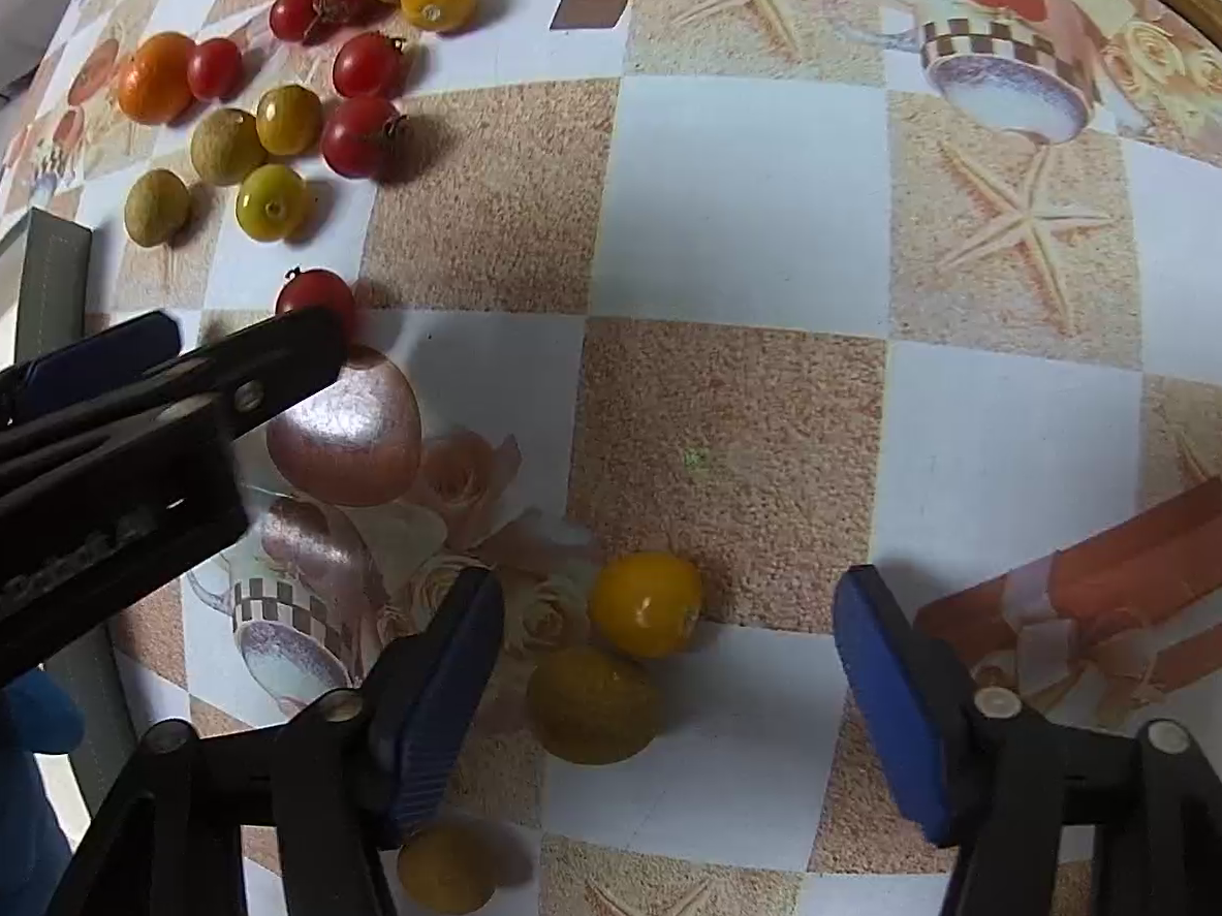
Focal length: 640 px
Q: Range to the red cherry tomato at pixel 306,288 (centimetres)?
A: 13.5 cm
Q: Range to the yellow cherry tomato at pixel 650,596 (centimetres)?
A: 11.9 cm
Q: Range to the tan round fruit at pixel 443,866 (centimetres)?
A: 11.8 cm
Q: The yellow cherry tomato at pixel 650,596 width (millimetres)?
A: 21 mm
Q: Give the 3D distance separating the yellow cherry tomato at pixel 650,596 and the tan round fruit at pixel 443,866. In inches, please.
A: 3.5 in
